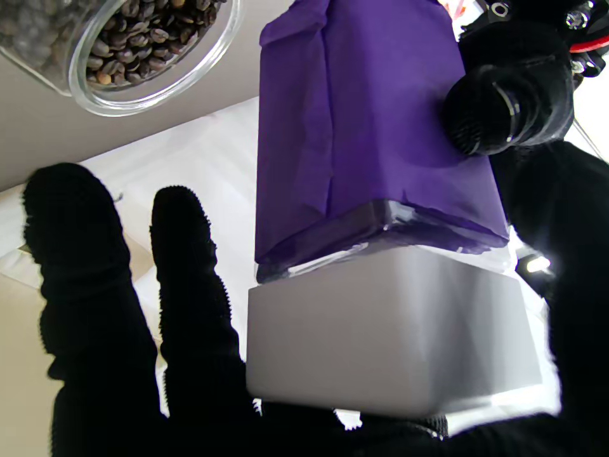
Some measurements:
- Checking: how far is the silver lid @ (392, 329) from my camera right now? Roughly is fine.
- 3 inches
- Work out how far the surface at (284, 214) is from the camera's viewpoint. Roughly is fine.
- 4 inches
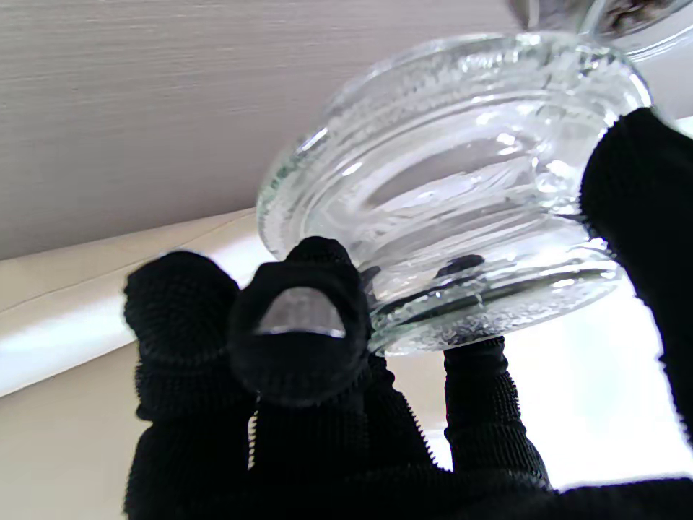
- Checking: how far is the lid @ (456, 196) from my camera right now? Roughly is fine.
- 4 inches
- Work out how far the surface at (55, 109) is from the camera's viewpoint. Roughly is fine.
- 10 inches
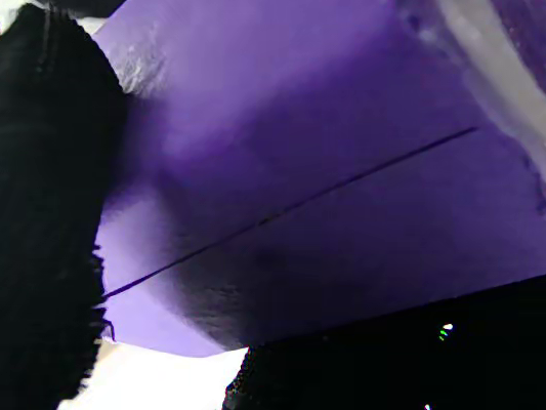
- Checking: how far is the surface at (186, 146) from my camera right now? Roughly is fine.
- 3 inches
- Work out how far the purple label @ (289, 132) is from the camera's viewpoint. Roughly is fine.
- 3 inches
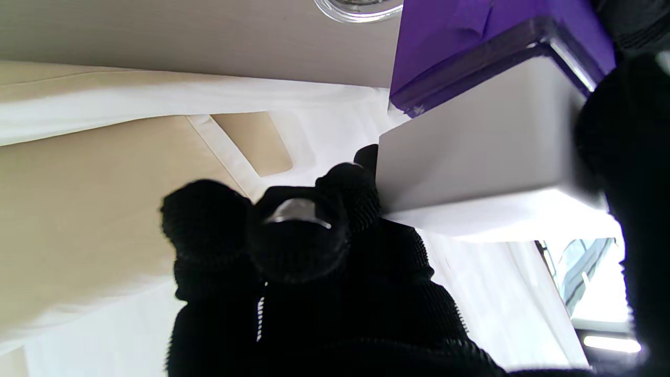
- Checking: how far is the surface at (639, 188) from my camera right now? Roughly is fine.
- 2 inches
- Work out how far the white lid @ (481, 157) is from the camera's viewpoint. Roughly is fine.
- 3 inches
